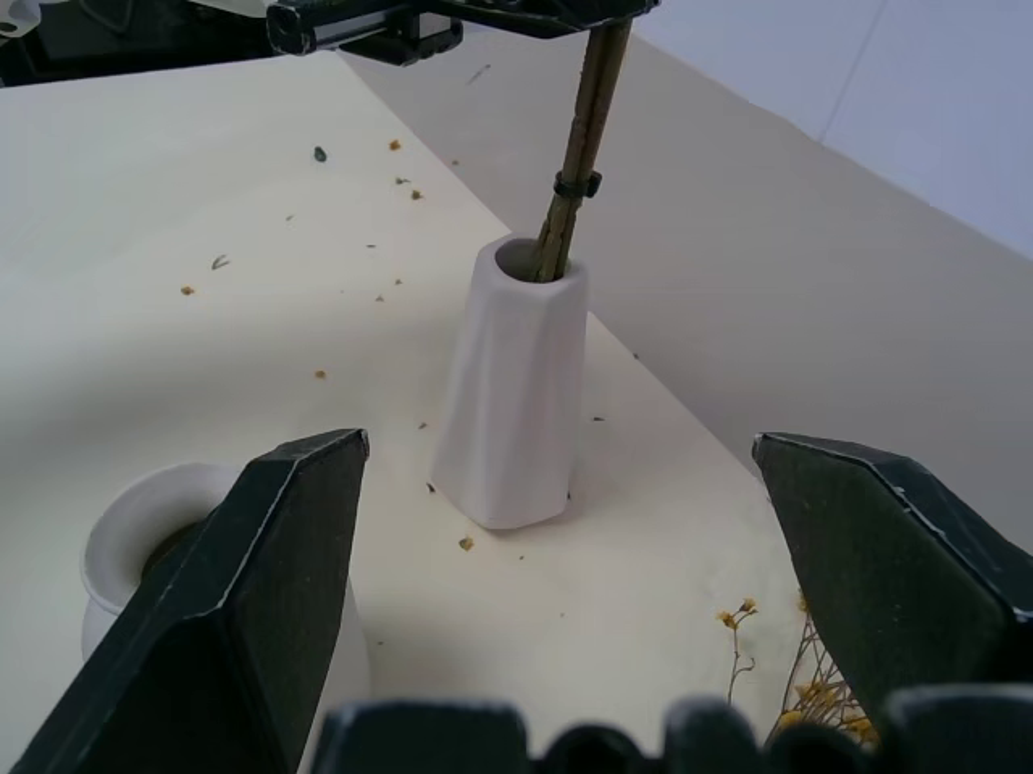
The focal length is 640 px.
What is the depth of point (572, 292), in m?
0.247
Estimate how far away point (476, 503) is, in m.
0.312
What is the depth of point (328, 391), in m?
0.384
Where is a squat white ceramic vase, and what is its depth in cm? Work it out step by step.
Location: (507, 442)
Edges: (450, 374), (579, 395)
Span in pixels = √((579 - 450)² + (395 - 374)²) = 131 px
Real span ≈ 5.9 cm
Depth = focal length · real span / span in pixels = 640 · 5.9 / 131 = 28.8 cm
